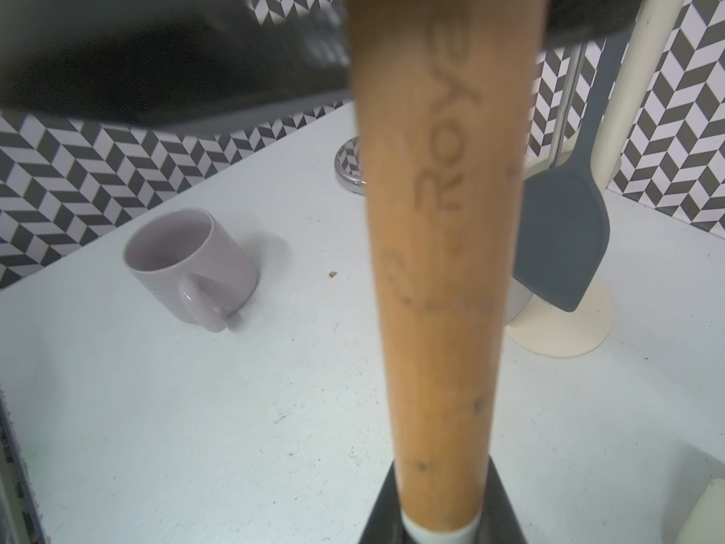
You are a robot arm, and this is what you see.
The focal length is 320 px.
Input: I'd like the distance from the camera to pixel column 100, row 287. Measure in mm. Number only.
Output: 474
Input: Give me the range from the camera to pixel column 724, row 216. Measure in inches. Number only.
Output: 13
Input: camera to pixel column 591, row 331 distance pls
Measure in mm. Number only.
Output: 321
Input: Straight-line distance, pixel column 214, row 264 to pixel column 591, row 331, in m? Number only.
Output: 0.43
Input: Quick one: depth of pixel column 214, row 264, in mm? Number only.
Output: 393
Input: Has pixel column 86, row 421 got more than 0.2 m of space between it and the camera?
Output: yep
